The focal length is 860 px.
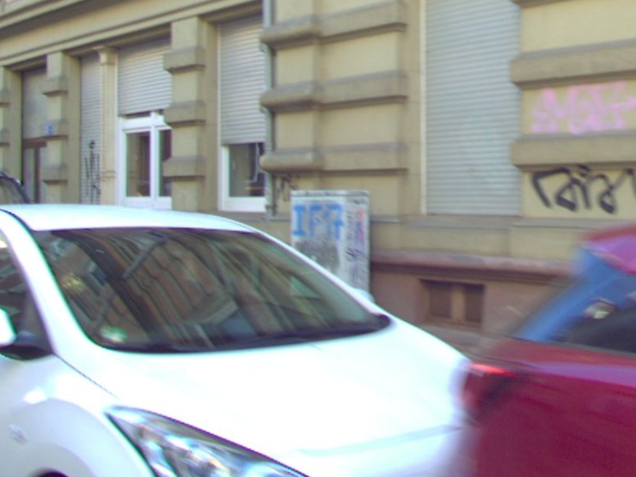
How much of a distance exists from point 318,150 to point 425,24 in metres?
1.68

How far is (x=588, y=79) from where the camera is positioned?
632 cm

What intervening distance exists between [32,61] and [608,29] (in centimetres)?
1069

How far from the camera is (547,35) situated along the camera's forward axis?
661 centimetres

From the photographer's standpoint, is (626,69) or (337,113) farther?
(337,113)

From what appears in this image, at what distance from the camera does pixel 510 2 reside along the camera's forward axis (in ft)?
23.6

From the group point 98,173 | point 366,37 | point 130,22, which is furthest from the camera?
point 98,173

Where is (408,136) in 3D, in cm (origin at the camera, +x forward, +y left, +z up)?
(799, -86, 93)

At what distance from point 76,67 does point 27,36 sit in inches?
54.1

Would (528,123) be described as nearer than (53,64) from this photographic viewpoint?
Yes

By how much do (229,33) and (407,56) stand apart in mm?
3447

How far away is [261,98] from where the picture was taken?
949 centimetres

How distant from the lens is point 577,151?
20.9 feet

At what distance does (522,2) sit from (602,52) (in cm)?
91

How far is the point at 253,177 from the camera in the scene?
1117cm

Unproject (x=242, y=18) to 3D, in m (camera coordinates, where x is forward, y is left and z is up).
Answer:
(10.36, 0.88, 2.57)

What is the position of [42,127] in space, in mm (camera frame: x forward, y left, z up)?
(13893, 4169, 1683)

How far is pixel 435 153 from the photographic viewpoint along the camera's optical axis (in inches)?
314

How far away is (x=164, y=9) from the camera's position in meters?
11.3

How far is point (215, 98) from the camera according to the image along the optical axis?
426 inches

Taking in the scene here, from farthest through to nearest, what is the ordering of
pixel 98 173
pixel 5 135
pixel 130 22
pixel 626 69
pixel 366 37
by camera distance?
1. pixel 5 135
2. pixel 98 173
3. pixel 130 22
4. pixel 366 37
5. pixel 626 69

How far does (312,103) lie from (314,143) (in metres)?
0.41

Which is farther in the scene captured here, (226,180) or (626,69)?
(226,180)
